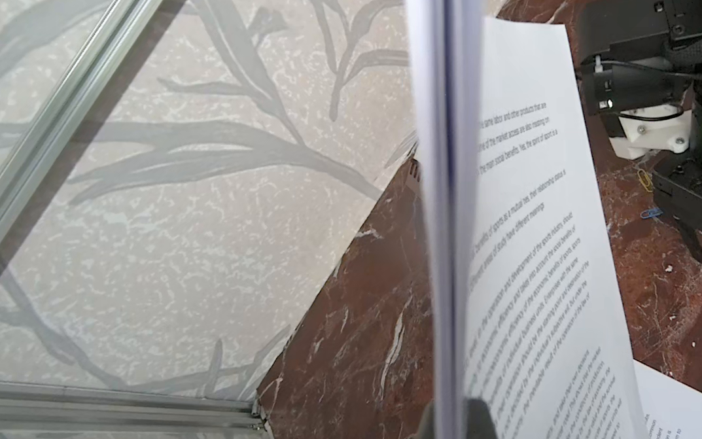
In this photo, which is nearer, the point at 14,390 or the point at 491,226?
the point at 491,226

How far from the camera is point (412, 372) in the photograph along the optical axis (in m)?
0.557

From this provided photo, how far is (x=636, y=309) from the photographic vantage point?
37.6 centimetres

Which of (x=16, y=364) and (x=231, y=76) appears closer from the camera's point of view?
(x=231, y=76)

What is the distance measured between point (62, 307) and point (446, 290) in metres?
0.653

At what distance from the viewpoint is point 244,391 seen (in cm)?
80.1

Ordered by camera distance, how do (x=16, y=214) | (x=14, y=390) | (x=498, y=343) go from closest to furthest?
(x=498, y=343), (x=16, y=214), (x=14, y=390)

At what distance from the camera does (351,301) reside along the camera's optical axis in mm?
683

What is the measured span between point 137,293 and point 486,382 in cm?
62.5

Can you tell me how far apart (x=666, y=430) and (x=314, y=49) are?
22.03 inches

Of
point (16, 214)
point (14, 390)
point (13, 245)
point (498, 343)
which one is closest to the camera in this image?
point (498, 343)

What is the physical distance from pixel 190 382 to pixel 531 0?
740 mm

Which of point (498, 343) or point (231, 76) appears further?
point (231, 76)

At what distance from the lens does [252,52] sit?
0.577 metres

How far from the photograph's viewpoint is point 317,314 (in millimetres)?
730

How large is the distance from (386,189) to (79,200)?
0.375 metres

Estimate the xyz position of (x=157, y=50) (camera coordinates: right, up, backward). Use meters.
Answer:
(-0.205, 0.178, -0.540)

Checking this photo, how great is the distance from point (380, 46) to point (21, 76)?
1.278 feet

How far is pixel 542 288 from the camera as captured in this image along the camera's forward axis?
0.124 m

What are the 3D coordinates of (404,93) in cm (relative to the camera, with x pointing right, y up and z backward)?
(8.8, 18.7, -68.2)

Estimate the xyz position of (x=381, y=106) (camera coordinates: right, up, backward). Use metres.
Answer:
(0.052, 0.165, -0.678)

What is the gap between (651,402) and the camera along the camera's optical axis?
34.7cm

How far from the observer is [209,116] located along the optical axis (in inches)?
23.34
